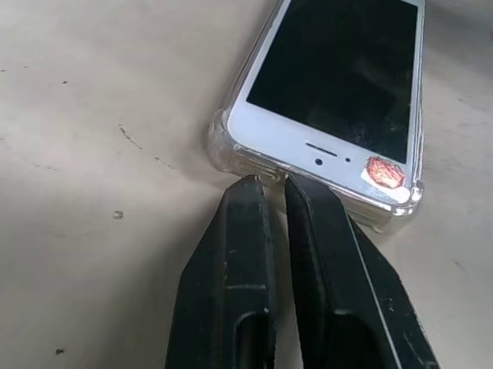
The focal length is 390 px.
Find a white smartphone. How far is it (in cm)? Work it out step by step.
Pixel: (328, 104)
Opposite edges: (260, 42), (420, 104)
Size in the image = sqrt((420 - 260)**2 + (104 - 42)**2) = 172 px
Real size ~ 5.6 cm
Distance = focal length * real size / size in the image = 390 * 5.6 / 172 = 12.7 cm
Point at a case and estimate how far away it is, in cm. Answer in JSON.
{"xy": [229, 156], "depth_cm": 10.2}
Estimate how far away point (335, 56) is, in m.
0.132
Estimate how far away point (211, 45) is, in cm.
13.5
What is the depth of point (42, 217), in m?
0.086
